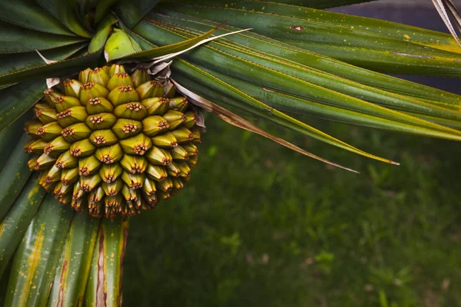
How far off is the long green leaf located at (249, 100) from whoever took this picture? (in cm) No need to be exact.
About 64 cm.
